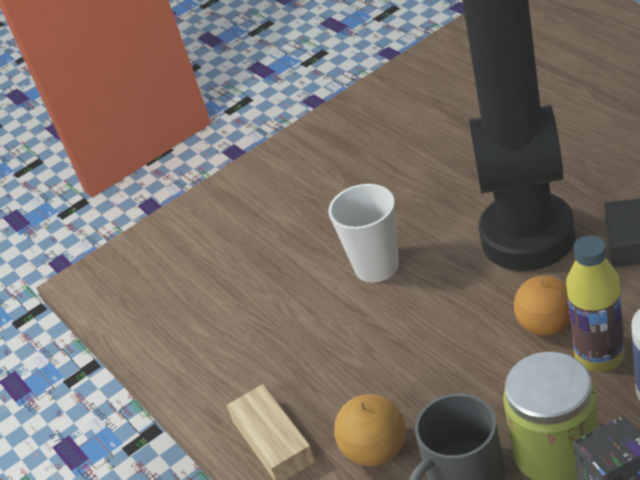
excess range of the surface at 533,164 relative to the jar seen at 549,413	20 cm
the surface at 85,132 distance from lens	263 cm
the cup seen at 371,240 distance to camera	137 cm
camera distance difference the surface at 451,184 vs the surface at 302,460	29 cm
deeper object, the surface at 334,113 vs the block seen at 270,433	The surface at 334,113
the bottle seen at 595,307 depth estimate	119 cm
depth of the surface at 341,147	164 cm
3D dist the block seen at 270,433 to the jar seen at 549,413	31 cm
